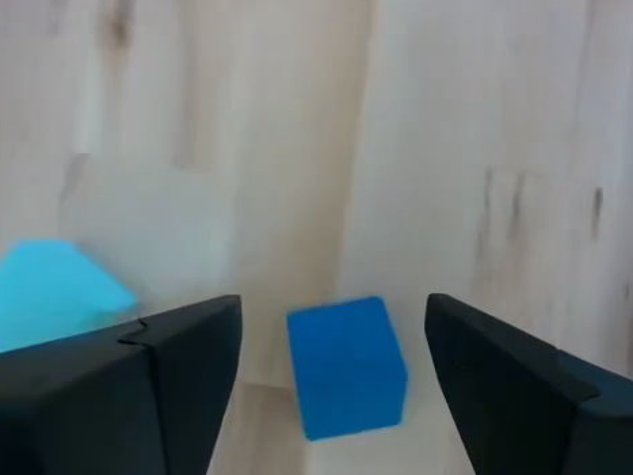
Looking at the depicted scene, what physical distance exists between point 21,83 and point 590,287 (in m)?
0.193

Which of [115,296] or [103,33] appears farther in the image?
[103,33]

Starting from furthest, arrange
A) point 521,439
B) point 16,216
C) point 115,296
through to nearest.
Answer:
point 16,216, point 115,296, point 521,439

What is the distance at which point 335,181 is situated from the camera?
0.140m

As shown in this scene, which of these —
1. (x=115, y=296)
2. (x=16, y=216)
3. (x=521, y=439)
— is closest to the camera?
(x=521, y=439)

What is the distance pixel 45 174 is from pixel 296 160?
7.9 cm

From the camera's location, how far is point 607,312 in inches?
5.71

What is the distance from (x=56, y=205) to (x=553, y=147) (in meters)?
0.160

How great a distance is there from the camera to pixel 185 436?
6.8 cm

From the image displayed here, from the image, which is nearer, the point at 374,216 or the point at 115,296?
the point at 115,296

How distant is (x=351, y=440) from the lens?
13.6 centimetres

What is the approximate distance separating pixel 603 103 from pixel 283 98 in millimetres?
106

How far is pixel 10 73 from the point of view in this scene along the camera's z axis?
13.3cm

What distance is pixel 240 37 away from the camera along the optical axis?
0.459ft

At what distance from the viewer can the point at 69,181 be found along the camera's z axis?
13.3cm

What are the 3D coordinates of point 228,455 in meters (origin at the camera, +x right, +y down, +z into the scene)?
(-0.027, 0.067, 0.132)

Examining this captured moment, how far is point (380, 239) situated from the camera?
0.460ft

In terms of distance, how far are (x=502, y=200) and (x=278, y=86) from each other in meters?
0.081

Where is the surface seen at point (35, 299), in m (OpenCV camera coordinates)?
(-0.068, 0.015, 0.102)

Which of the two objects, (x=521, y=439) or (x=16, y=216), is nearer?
(x=521, y=439)

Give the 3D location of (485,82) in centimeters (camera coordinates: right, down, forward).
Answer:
(5.5, -5.1, 14.6)

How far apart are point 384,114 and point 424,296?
5.9 cm

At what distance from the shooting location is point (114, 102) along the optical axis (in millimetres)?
135
